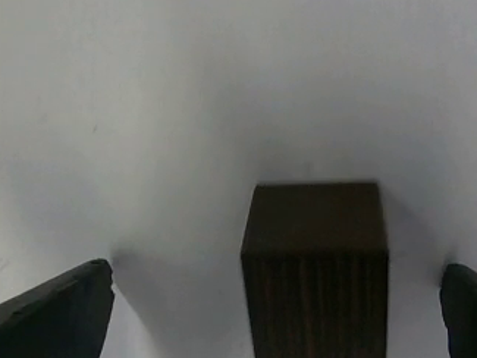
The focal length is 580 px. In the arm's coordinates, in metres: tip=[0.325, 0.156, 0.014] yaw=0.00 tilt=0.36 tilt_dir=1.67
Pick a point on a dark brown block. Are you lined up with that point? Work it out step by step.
Dark brown block: at (314, 310)
Where the gripper would land: (274, 275)
Offset right in the picture ≈ 0.011 m
Offset up in the picture ≈ 0.012 m (as if seen from straight overhead; perspective puts the point's pixel below the landing spot)
Picture right, in the arm's axes = (cos(yaw), sin(yaw)) = (cos(0.00), sin(0.00)) = (1.000, 0.000)
Picture up, in the arm's axes = (-sin(yaw), cos(yaw)) = (0.000, 1.000)
Move = offset right * picture right + offset up * picture up = 0.011 * (1.000, 0.000) + 0.012 * (0.000, 1.000) = (0.011, 0.012) m
Goal = tip + move = (0.325, 0.156) + (0.011, 0.012) = (0.336, 0.168) m
Distance to move = sqrt(0.011^2 + 0.012^2) = 0.016 m
Lined up (within 0.02 m)? 0.016 < 0.02, so yes
